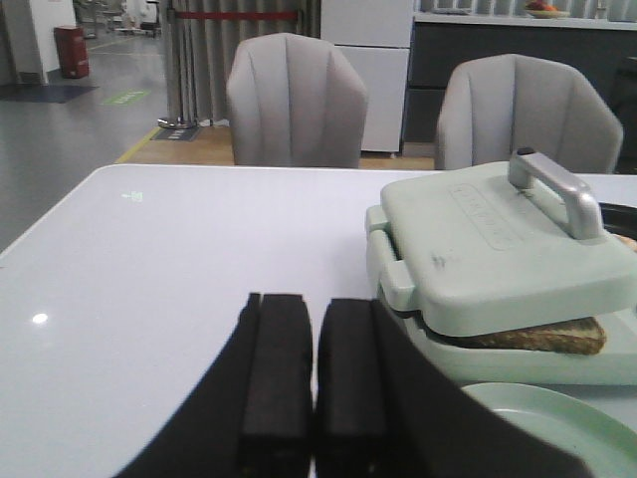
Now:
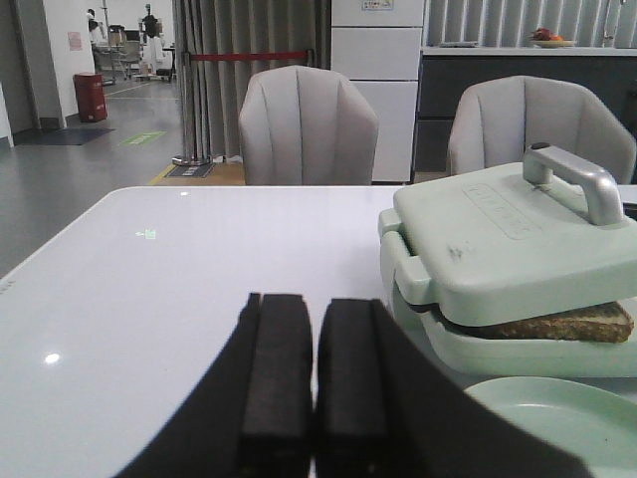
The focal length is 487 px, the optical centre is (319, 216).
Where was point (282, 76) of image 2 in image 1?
[270, 43]
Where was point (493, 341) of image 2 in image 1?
[472, 350]
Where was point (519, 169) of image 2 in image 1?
[504, 170]
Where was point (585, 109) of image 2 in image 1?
[575, 92]
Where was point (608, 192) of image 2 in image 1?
[588, 208]
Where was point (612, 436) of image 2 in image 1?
[579, 442]
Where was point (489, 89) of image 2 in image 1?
[480, 67]
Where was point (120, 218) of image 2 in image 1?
[107, 199]
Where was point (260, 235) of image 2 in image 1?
[248, 222]
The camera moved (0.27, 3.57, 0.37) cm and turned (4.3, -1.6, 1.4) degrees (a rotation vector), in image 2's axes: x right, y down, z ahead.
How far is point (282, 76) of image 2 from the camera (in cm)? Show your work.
Same point in image 1: (270, 43)
Lens distortion: small
Corrected for the turn = (270, 43) rotated by (-4.3, 1.6, -1.4) degrees = (281, 85)
Disparity in y = 85 − 76 = 9 px, too small to triangulate
Estimated depth ≈ 175.3 cm
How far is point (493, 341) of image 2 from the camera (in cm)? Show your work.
Same point in image 1: (472, 350)
Lens distortion: small
Corrected for the turn = (472, 350) rotated by (-4.3, 1.6, -1.4) degrees = (495, 388)
Disparity in y = 388 − 341 = 47 px
Pixels from centre = 388 − 216 = 172 px
Depth = (focal length × move down − pixels from centre × move ahead) / disparity = (487 × 3.57 − 172 × 0.37) / 47 = (1738.59 − 63.64) / 47 = 1674.95 / 47 = 35.6 cm
